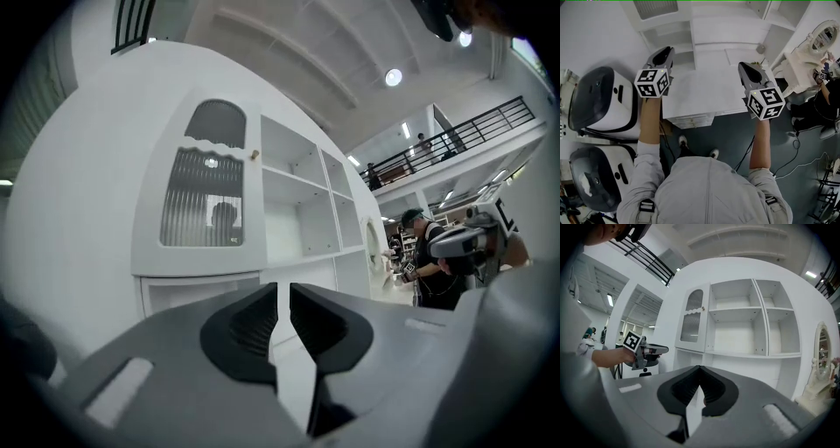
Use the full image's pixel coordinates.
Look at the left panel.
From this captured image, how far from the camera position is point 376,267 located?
140.3 cm

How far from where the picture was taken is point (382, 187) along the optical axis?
10.950ft

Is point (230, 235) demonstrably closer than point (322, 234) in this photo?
Yes

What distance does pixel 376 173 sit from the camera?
363.7 cm

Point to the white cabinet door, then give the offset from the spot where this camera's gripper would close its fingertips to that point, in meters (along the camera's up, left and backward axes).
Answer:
(203,202), offset (0.099, 0.185, -0.159)

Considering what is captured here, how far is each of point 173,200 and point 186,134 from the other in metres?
0.190

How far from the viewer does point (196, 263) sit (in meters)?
0.230

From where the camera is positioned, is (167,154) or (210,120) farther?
(210,120)

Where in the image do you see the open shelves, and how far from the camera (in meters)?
(301, 216), 0.761 meters

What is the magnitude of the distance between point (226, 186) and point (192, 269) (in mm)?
209

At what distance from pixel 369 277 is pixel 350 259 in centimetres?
16.6

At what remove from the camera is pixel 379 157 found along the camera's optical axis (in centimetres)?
454.2

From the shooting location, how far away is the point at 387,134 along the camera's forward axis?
3.636m

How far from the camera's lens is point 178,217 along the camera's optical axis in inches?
9.17

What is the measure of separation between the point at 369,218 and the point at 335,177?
2.986 ft

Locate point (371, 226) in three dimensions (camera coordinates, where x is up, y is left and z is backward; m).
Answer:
(-0.053, -1.120, -1.459)

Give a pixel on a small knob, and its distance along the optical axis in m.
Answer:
[254,156], 0.362 m

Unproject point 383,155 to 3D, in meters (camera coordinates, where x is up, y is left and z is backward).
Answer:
(2.887, -4.364, -4.444)

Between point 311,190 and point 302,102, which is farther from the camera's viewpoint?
point 302,102

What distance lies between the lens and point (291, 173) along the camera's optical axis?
2.766 ft
